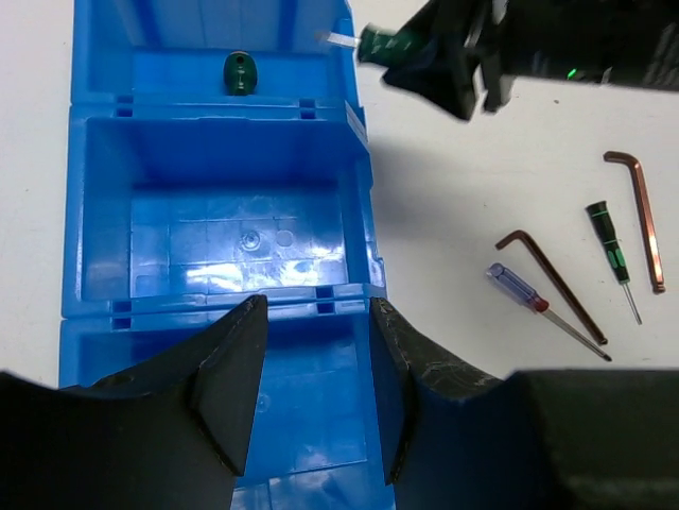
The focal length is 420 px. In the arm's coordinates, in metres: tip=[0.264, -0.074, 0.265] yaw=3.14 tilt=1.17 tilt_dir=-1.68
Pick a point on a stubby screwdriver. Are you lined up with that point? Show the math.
Stubby screwdriver: pixel (387, 45)
Going straight down, the gripper lands at: (265, 349)
Gap right in the image ≈ 0.069 m
Gap up in the image ≈ 0.209 m
Image right, in the arm's axes = (cos(yaw), sin(yaw)) = (cos(3.14), sin(3.14)) = (-1.000, 0.002)
Image up, in the arm's axes = (-sin(yaw), cos(yaw)) = (-0.002, -1.000)
Move = gap right * image right + gap up * image up = 0.069 * (-1.000, 0.002) + 0.209 * (-0.002, -1.000) = (-0.069, -0.209) m
Target = tip + move = (0.264, -0.074) + (-0.069, -0.209) = (0.195, -0.283) m
Length of the move = sqrt((-0.069)^2 + (-0.209)^2) = 0.220 m
Lined up (within 0.02 m)? 0.220 >= 0.02, so no
